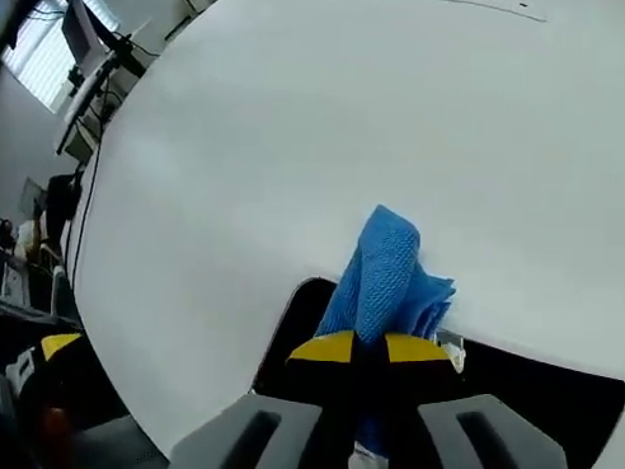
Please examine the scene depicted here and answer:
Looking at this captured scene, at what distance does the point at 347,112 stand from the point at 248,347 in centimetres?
18.7

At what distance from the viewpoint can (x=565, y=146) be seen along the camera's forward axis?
0.390ft

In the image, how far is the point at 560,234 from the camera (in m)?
0.110

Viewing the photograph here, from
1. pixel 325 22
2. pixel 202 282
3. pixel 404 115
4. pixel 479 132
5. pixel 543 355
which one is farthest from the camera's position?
pixel 325 22

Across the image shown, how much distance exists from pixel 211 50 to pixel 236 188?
314 mm

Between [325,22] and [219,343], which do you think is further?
[325,22]

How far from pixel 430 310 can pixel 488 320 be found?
0.144ft

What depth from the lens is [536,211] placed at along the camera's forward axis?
0.120 m

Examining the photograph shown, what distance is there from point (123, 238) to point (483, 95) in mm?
392

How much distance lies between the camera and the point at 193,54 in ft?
1.220

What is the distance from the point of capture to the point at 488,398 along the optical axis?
0.172 feet

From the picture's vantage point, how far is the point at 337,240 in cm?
16.4

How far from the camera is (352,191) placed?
6.71 inches

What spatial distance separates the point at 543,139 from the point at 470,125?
58mm

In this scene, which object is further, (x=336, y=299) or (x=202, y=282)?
(x=202, y=282)

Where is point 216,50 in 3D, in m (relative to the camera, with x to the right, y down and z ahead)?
(-0.167, -0.285, 0.334)

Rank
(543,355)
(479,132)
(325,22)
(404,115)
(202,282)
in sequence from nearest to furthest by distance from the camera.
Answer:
1. (543,355)
2. (479,132)
3. (404,115)
4. (202,282)
5. (325,22)

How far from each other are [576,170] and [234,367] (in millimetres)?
275

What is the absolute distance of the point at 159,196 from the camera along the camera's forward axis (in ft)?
0.829

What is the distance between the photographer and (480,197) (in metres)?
0.137

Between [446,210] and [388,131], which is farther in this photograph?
[388,131]

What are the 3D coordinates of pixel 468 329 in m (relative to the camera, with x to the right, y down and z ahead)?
(0.081, 0.053, 0.119)

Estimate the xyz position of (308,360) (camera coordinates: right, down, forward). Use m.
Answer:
(-0.003, 0.045, 0.089)
